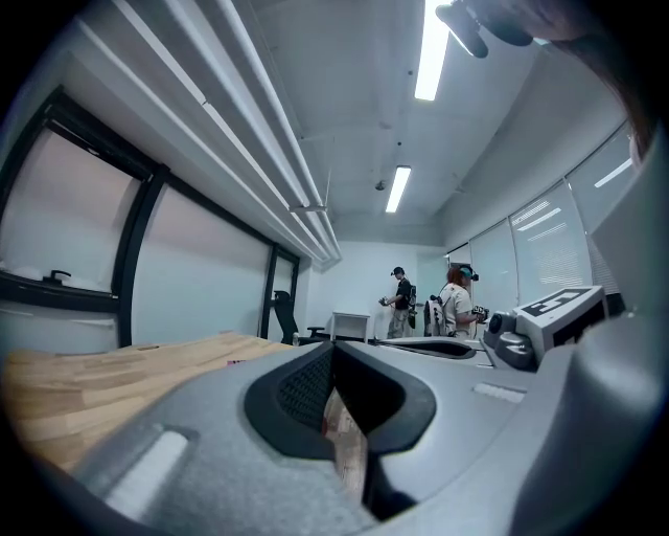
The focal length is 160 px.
How far from the camera would you say the point at (364, 295) is?
A) 375 cm
B) 190 cm
=> A)
Along the viewing direction, how far away is the point at (328, 225)?
A) 209 cm
B) 424 cm
=> A)
How much further from the lens than the point at (394, 150) is the point at (417, 307)?
A) 138 cm
B) 224 cm
=> A)
Report the depth value at the point at (427, 147).
A) 101 cm
B) 199 cm
C) 142 cm
=> B)
What distance separates the point at (328, 225) from the point at (417, 307)?
A) 147 cm
B) 210 cm
C) 300 cm
=> C)
how far the point at (394, 150) from the point at (364, 295)
A) 91 cm
B) 49 cm
C) 308 cm
D) 167 cm
=> C)
